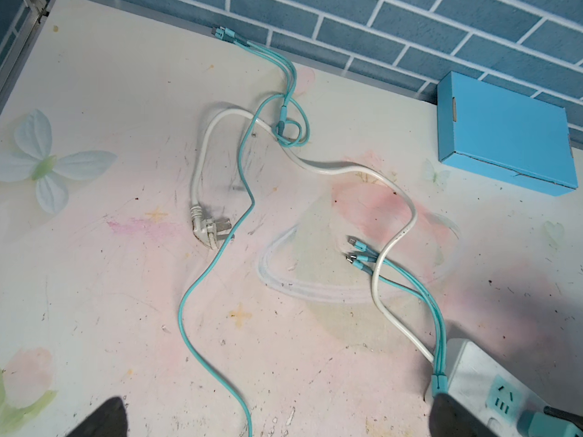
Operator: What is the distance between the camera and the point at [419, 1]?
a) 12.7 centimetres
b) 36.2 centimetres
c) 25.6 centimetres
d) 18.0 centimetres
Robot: b
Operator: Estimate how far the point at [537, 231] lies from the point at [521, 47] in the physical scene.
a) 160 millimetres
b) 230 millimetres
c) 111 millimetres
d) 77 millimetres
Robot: b
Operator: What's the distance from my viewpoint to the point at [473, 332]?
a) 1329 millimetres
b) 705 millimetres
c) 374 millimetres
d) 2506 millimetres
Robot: c
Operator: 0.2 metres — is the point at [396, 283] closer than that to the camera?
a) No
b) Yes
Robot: a
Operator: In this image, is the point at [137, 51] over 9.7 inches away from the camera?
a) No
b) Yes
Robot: b
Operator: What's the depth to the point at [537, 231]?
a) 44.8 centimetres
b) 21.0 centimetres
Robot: a
